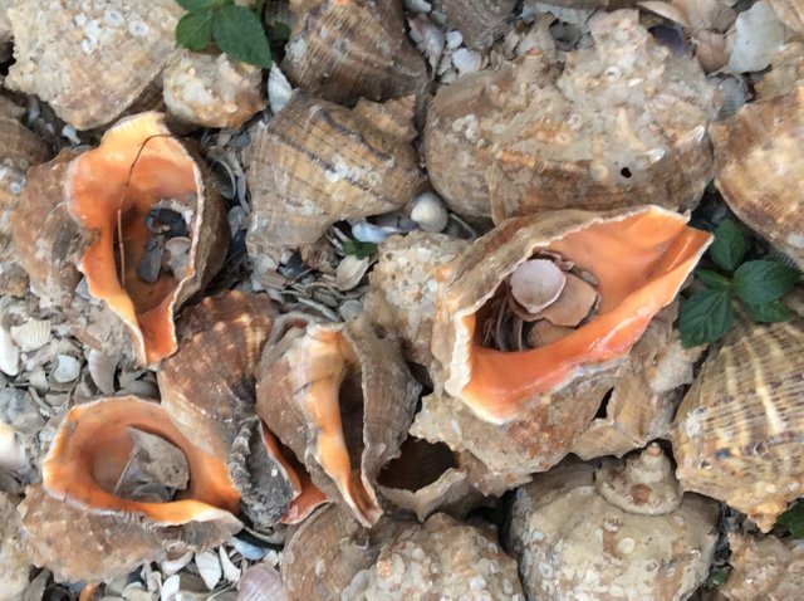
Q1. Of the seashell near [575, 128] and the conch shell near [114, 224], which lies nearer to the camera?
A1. seashell

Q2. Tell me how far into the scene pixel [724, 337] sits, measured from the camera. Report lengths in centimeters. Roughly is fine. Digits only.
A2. 47

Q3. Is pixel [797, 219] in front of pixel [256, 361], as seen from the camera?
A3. yes

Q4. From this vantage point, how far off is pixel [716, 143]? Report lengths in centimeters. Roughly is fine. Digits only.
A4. 45

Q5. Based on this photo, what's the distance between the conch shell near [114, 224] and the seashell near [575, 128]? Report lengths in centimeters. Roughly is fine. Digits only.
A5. 19

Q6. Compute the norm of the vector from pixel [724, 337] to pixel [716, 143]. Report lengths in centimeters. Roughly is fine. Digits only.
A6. 7

